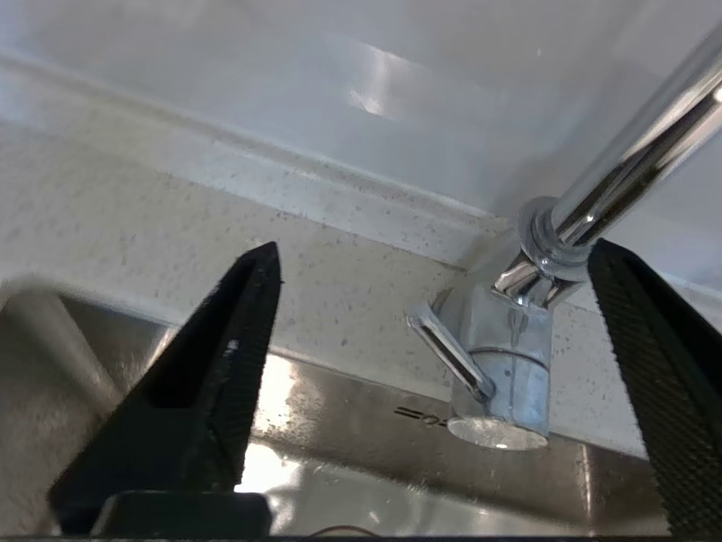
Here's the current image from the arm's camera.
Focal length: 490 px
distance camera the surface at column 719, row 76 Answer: 18.8 centimeters
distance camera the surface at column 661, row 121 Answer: 21.3 centimeters
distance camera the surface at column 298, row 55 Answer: 32.7 centimeters
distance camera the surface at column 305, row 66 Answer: 33.1 centimeters
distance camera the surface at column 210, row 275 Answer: 35.2 centimeters
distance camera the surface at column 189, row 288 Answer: 34.1 centimeters
